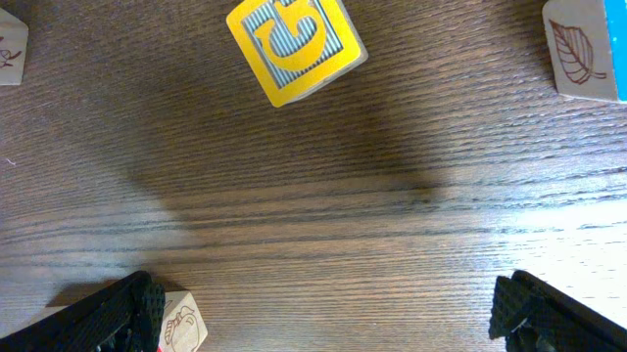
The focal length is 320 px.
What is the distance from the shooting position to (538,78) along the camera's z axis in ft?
0.347

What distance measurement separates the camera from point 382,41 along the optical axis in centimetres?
11.6

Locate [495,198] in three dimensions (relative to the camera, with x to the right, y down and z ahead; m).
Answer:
(0.070, 0.009, 0.120)

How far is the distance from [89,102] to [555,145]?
0.200 metres

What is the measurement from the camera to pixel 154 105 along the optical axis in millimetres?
144

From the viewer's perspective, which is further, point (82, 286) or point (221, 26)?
point (82, 286)

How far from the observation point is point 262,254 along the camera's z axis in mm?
154

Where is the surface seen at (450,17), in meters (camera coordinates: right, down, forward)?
(0.048, -0.054, 0.108)

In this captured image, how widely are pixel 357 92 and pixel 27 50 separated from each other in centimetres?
16.1

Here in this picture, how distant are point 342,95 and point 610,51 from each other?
0.250ft

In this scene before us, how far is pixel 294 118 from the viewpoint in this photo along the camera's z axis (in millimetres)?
131

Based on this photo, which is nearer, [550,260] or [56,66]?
[550,260]

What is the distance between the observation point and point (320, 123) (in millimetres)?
129

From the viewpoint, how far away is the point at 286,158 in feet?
0.450

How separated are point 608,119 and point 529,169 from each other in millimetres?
27

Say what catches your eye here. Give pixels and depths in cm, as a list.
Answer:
- yellow block (293, 44): 9.1 cm

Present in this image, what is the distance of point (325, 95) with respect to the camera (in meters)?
0.125

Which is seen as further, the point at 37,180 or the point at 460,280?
the point at 37,180
